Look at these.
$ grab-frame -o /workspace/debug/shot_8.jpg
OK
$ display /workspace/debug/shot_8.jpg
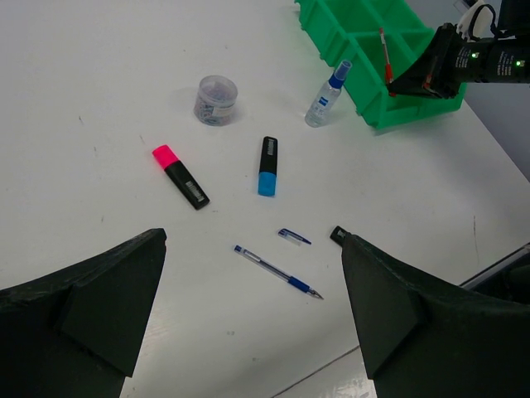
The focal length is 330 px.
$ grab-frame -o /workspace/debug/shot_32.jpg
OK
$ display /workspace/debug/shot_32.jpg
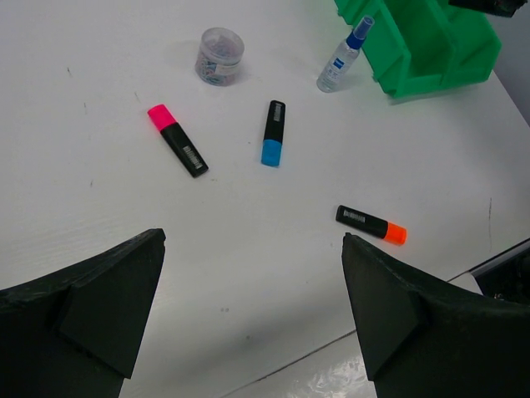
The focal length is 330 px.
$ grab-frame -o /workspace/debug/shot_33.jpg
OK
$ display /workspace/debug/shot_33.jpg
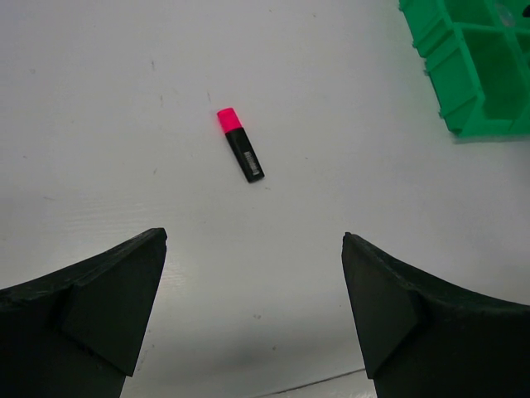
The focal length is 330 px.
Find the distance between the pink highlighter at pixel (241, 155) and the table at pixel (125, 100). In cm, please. Approximately 16.5 cm
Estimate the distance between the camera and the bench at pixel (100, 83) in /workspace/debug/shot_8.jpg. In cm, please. Approximately 49.3 cm
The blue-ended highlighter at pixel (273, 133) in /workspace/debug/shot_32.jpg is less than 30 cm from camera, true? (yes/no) No
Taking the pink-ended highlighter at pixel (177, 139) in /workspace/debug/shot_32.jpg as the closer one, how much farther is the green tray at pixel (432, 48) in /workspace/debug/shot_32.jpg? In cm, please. Approximately 17.1 cm
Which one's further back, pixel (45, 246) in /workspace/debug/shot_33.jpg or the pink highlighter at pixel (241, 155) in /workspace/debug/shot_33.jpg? The pink highlighter at pixel (241, 155) in /workspace/debug/shot_33.jpg
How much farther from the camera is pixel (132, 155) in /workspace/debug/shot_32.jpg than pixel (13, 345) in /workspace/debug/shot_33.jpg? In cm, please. 34.0 cm
